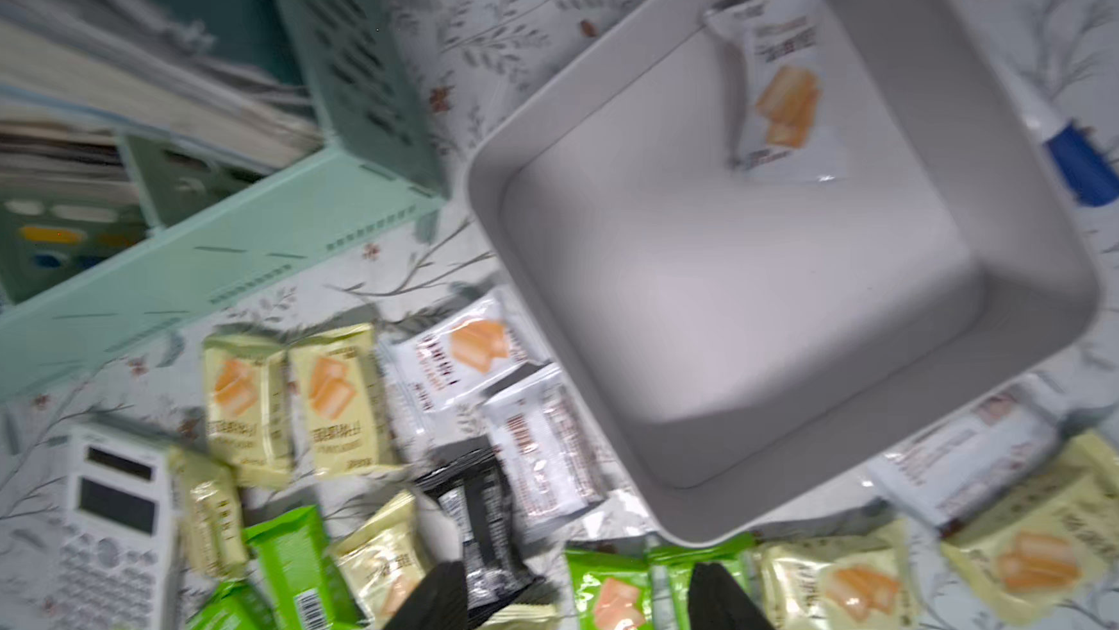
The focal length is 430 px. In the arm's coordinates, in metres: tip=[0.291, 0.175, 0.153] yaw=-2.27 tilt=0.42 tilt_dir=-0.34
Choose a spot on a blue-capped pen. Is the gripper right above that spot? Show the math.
Blue-capped pen: at (1078, 160)
Going straight down, the gripper lands at: (617, 446)
Gap right in the picture ≈ 0.193 m
Gap up in the picture ≈ 0.117 m
Picture right, in the arm's axes = (cos(yaw), sin(yaw)) = (cos(-2.27), sin(-2.27)) = (-0.644, -0.765)
Picture up, in the arm's axes = (-sin(yaw), cos(yaw)) = (0.765, -0.644)
Move = gap right × picture right + gap up × picture up = 0.193 × (-0.644, -0.765) + 0.117 × (0.765, -0.644) = (-0.035, -0.223) m
Goal = tip + move = (0.291, 0.175) + (-0.035, -0.223) = (0.256, -0.048) m
Length of the move = √((-0.035)² + (-0.223)²) = 0.226 m
Lined up (within 0.02 m)? 0.226 ≥ 0.02, so no
